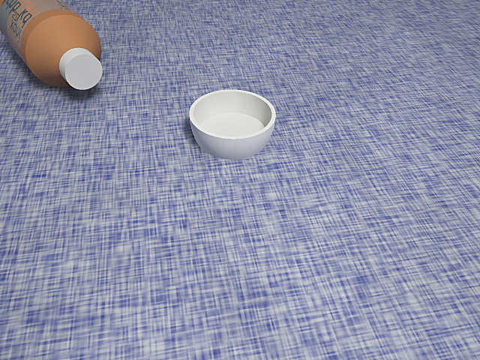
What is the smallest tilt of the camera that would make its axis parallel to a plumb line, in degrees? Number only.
47
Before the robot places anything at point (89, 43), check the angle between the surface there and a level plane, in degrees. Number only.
65
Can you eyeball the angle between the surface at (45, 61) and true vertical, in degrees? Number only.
10
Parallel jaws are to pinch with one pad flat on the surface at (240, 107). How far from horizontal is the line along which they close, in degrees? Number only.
13
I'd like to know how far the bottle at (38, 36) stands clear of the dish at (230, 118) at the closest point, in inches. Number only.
3
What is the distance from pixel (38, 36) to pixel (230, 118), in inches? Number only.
6
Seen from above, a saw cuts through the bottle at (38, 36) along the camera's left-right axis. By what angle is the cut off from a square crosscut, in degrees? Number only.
39
